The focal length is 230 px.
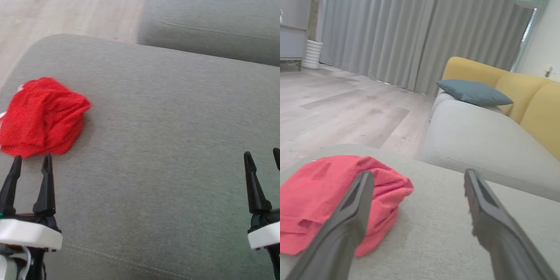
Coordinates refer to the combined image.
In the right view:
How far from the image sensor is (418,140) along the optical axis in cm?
172.8

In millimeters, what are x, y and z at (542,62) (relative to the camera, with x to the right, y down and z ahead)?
(1281, -812, 2464)

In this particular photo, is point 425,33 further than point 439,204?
Yes

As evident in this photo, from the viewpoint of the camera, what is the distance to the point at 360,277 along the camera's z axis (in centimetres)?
22.7

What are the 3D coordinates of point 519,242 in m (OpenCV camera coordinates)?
(0.029, 0.030, 0.066)

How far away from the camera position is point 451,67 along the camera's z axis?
2.90 meters

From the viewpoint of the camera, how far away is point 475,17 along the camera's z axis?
3.45 meters

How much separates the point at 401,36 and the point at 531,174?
3403 millimetres

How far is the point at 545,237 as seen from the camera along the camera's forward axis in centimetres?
35.8

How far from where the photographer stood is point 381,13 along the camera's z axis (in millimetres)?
3548

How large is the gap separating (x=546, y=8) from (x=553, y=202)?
317.6cm

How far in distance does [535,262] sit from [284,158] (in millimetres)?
1182

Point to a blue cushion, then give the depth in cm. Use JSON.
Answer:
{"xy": [473, 92], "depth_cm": 177.6}

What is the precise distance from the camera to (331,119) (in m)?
1.65

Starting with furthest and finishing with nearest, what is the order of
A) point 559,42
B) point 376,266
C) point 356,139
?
point 559,42
point 356,139
point 376,266

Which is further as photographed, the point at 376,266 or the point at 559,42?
the point at 559,42

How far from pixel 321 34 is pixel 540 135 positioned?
3630 mm

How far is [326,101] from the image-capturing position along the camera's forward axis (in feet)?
6.64
